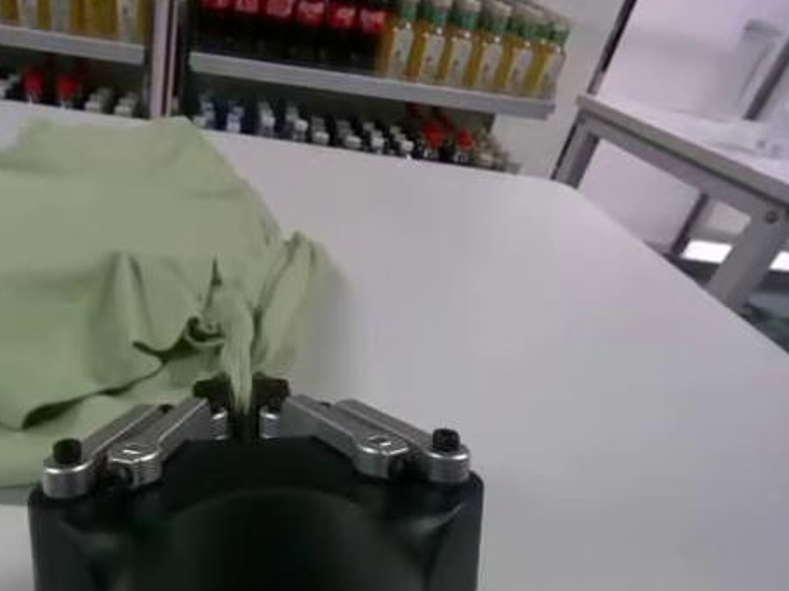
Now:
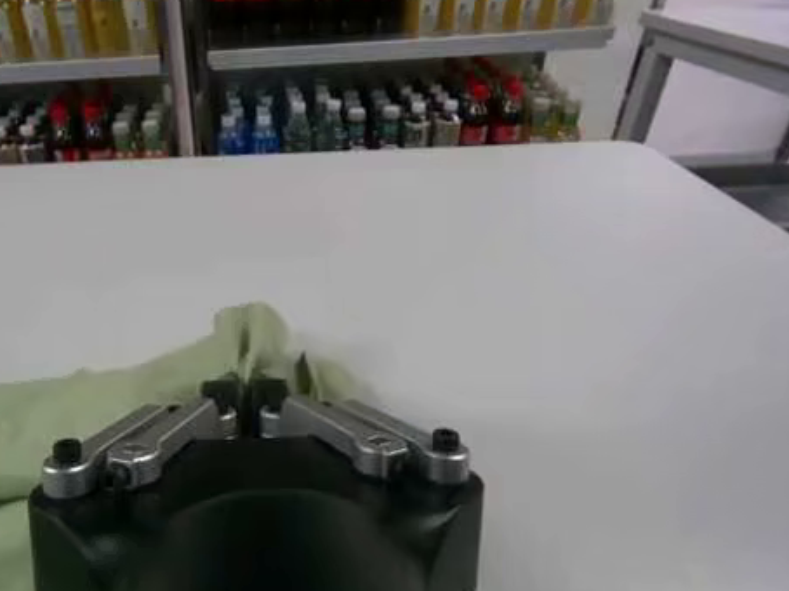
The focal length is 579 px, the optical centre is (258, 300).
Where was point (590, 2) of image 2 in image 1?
[537, 78]
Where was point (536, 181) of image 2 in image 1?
[478, 196]
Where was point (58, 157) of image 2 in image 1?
hidden
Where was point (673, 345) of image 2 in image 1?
[574, 322]
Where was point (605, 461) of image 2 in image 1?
[513, 388]
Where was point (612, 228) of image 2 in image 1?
[537, 238]
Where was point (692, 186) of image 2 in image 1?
[603, 221]
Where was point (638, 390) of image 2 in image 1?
[544, 347]
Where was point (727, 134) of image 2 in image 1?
[635, 222]
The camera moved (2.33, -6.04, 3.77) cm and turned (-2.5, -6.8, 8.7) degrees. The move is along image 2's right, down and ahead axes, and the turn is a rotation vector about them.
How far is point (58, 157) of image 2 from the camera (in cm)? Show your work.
Match in image 1: hidden, so can't triangulate
Estimated depth ≈ 135.2 cm
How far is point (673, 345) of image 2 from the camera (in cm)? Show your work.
Match in image 1: (574, 322)
Lens distortion: small
Corrected for the turn = (574, 322) rotated by (2.5, 6.8, -8.7) degrees = (668, 240)
Shift in y = 240 − 345 = -105 px
Pixels from centre = 240 − 300 = -60 px
Depth = (focal length × move down − pixels from centre × move ahead) / shift = (579 × (-6.04) − (-60) × 3.77) / (-105) = (-3497.16 − (-226.2)) / (-105) = -3270.96 / (-105) = 31.2 cm
